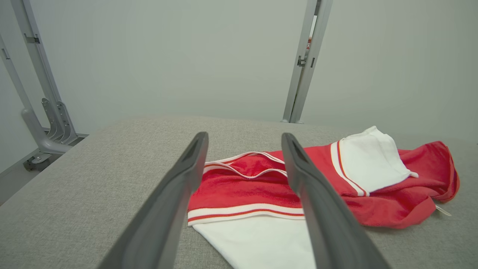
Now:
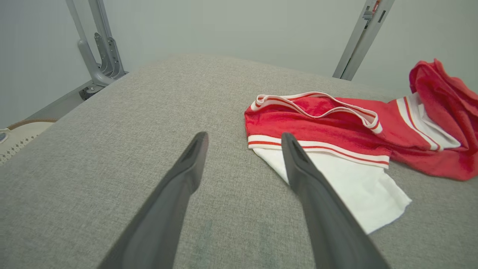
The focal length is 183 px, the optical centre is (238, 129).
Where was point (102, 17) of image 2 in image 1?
[49, 83]
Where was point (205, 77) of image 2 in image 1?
[150, 146]
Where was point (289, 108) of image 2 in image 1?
[228, 171]
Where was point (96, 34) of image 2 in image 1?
[44, 99]
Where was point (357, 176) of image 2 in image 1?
[294, 234]
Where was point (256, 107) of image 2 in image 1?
hidden
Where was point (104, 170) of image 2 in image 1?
out of view
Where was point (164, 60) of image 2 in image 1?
[110, 130]
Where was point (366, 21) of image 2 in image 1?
[301, 68]
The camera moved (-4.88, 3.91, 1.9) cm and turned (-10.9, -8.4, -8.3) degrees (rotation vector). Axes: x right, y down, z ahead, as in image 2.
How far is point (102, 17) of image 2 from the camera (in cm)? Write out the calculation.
In image 1: (49, 83)
Lens distortion: too large to triangulate
Estimated depth ≈ 74.2 cm
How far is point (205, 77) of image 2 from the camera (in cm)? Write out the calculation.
In image 1: (150, 146)
Lens distortion: small
Without the rotation = (150, 146) rotated by (10.9, 8.4, 8.3) degrees = (182, 101)
Disparity in y = 101 − 77 = 24 px
Pixels from centre = 101 − 129 = -28 px
Depth = (focal length × move down − pixels from centre × move ahead) / disparity = (183 × 3.91 − (-28) × 1.9) / 24 = (715.53 − (-53.2)) / 24 = 768.73 / 24 = 32.0 cm
